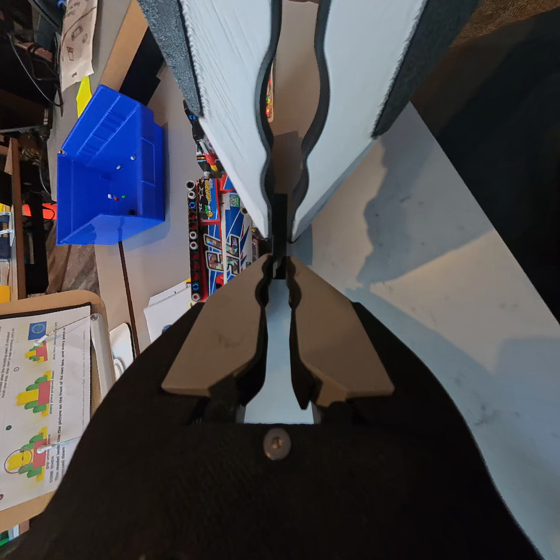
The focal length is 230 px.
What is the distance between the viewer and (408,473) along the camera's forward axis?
4.6 centimetres

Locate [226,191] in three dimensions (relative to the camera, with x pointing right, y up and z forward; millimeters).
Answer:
(-44, 72, 190)

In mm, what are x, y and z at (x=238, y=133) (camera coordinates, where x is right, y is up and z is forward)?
(-15, 53, 86)

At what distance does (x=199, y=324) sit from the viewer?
0.277 feet

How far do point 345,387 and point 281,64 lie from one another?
36.6cm

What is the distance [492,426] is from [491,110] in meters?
0.284

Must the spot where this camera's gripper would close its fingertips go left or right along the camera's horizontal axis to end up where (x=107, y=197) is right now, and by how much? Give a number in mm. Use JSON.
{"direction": "left", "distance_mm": 436}

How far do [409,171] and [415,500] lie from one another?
223 millimetres

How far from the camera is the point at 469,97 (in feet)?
0.799

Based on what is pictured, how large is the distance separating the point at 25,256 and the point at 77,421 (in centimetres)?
173.5

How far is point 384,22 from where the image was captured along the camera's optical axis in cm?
6.2

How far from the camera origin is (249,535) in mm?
39

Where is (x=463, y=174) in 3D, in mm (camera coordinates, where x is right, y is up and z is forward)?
(189, 109, 243)

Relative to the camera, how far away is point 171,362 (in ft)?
0.234

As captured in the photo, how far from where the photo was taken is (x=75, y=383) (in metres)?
0.402

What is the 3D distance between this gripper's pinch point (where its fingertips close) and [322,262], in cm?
10.6

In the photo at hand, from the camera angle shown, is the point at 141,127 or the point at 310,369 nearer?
the point at 310,369

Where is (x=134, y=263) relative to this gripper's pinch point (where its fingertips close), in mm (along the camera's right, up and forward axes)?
(-320, 21, 365)

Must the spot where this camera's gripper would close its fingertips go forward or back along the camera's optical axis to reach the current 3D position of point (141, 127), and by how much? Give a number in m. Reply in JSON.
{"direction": "forward", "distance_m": 0.250}

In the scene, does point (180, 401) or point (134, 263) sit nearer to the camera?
point (180, 401)

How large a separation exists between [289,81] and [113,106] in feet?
1.086

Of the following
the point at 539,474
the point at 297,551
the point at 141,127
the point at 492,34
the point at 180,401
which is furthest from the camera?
the point at 141,127

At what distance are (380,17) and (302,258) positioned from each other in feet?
0.676

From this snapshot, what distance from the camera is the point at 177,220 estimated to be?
0.417m

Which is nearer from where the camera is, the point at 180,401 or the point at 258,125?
the point at 180,401

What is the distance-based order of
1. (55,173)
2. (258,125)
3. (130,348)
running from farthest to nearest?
(55,173)
(130,348)
(258,125)

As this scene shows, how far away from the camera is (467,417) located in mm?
174
